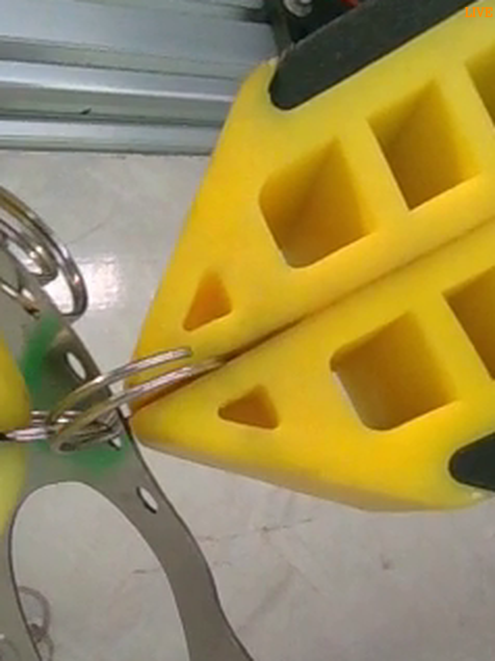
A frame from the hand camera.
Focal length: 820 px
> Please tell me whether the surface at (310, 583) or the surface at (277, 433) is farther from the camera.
surface at (310, 583)
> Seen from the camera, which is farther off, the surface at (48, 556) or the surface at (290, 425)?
surface at (48, 556)
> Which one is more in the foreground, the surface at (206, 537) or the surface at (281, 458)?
surface at (281, 458)
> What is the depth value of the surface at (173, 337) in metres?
0.089
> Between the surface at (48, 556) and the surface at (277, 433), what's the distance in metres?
0.190
